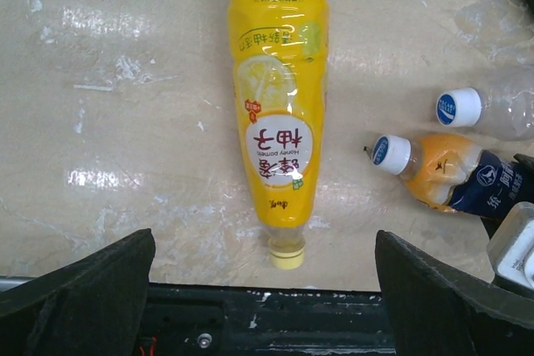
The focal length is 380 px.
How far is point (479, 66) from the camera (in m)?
0.332
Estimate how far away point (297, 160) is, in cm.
26.1
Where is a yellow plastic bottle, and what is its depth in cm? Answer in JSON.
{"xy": [277, 10], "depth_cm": 22.0}
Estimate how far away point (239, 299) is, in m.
0.348
